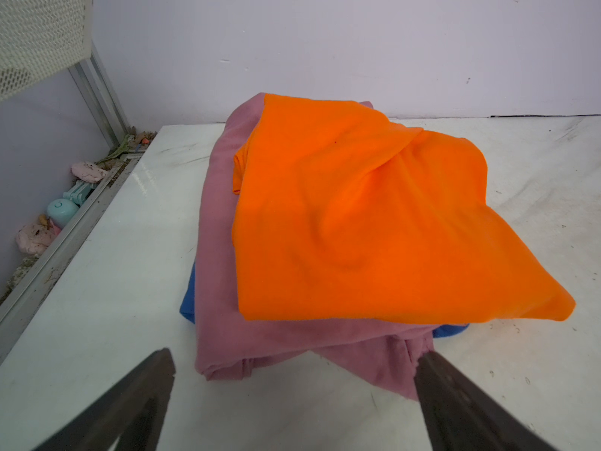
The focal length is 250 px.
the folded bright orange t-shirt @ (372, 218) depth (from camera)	14.4cm
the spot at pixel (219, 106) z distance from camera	39.5cm
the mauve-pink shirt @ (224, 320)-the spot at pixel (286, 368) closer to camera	The mauve-pink shirt @ (224, 320)
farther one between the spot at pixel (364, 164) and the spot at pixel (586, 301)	The spot at pixel (586, 301)
